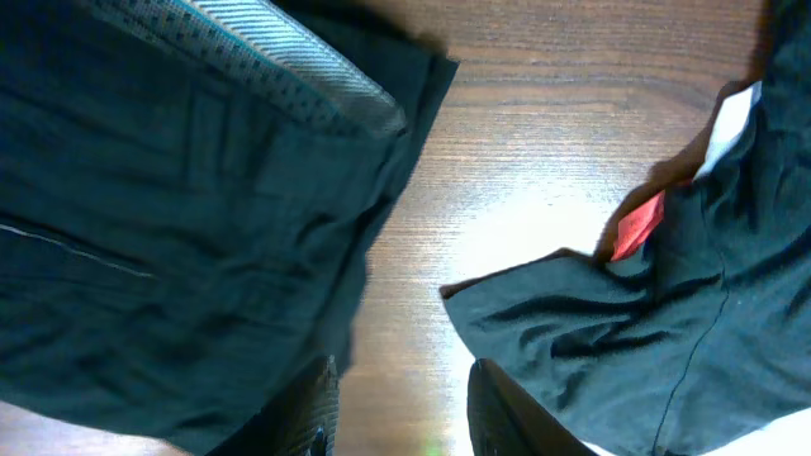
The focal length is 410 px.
### Left or right: where is the garment near column 651, row 342 relative to the jaws?
Right, no doubt.

### From the fingertips, how far forward (along the gripper axis) is the garment near column 651, row 342?
Roughly 4.7 inches ahead of the tips.

